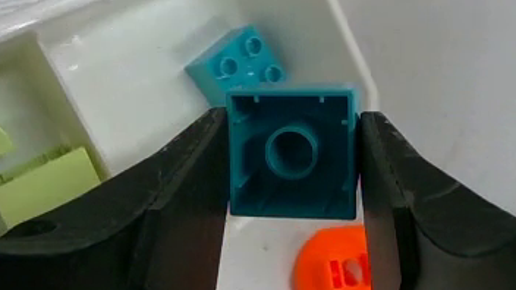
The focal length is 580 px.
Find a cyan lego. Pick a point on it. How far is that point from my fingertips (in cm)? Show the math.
Where the fingertips would meet: at (304, 123), depth ≈ 14.9 cm
Cyan lego: at (292, 169), depth ≈ 13.9 cm
Forward = object depth - fingertip depth = 13.9 - 14.9 = -1.0 cm
Right of the fingertips ≈ -0.3 cm
Down from the fingertips ≈ 1.0 cm
Total distance = √(forward² + right² + down²) = √((-1.0)² + (-0.3)² + 1.0²) = 1.4 cm
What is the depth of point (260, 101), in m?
0.14
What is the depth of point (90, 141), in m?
0.20
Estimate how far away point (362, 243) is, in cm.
29.2
